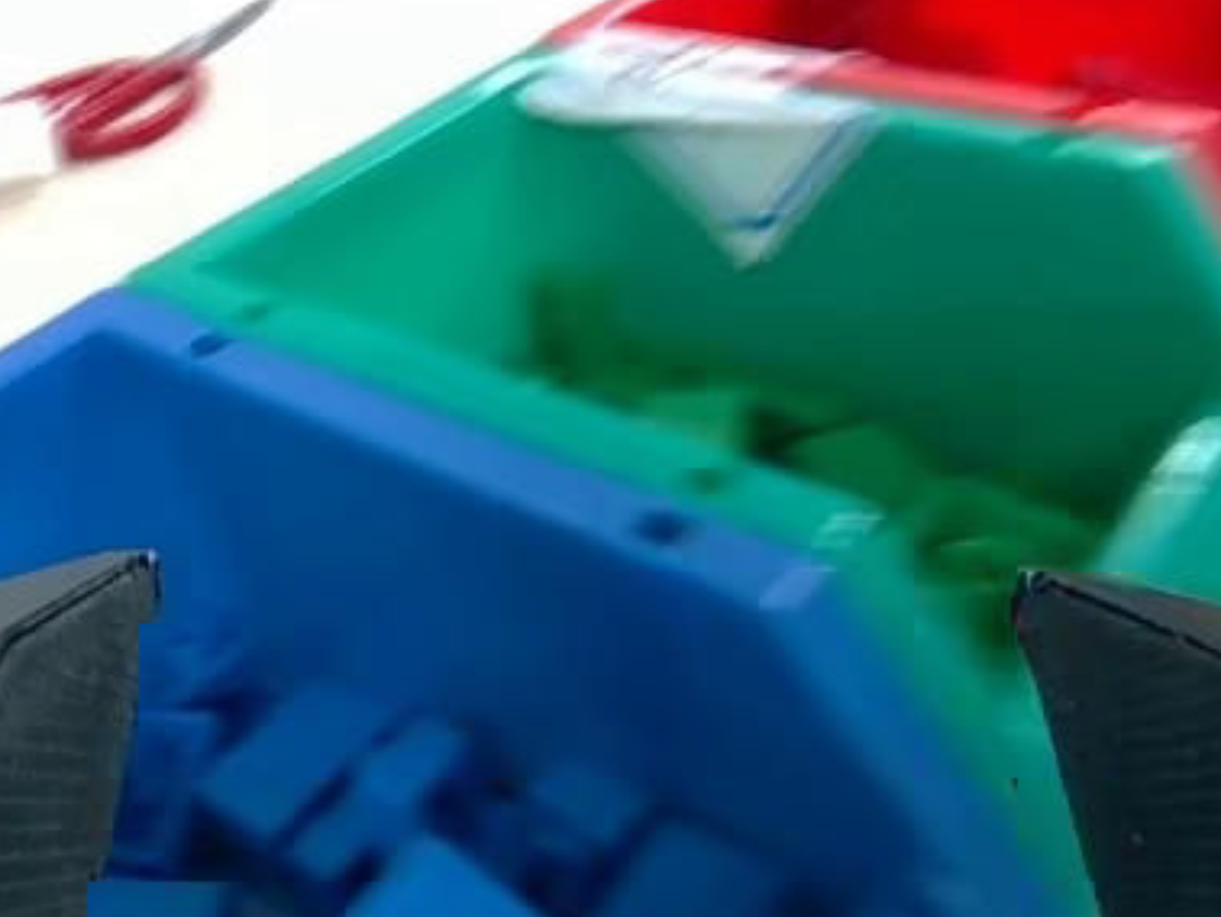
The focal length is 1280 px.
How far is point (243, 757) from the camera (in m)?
0.21
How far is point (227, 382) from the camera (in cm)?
19.7
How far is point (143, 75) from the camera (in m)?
0.53
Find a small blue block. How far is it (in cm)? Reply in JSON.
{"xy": [389, 795], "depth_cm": 19.5}
